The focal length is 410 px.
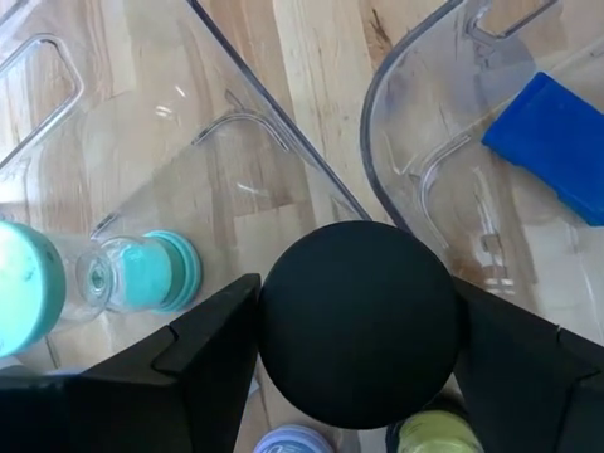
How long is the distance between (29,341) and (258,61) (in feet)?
0.566

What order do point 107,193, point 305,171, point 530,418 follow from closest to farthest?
point 530,418, point 305,171, point 107,193

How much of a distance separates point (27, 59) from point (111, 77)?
0.222 ft

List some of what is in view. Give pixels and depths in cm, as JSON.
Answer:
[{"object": "black short cylinder", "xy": [359, 320], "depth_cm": 8.6}, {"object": "flat blue rectangle", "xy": [575, 144], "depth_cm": 16.6}]

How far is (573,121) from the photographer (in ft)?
0.548

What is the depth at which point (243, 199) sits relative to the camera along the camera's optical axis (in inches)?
8.84

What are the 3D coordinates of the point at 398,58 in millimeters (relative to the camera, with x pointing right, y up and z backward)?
(49, 86, -207)

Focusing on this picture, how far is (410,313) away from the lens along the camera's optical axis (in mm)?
85

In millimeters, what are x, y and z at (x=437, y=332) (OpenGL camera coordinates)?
(28, -22, -84)

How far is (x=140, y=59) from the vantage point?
24.8 cm

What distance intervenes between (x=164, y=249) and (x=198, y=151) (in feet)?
0.198

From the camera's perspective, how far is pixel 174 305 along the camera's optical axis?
21.5 centimetres

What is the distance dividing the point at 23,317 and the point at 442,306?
0.422 feet

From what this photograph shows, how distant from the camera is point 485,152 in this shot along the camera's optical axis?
0.193 metres

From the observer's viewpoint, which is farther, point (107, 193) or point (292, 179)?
point (107, 193)

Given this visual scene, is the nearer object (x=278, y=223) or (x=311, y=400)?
(x=311, y=400)

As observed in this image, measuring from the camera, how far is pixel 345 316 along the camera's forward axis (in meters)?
0.087

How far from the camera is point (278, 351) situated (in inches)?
3.44
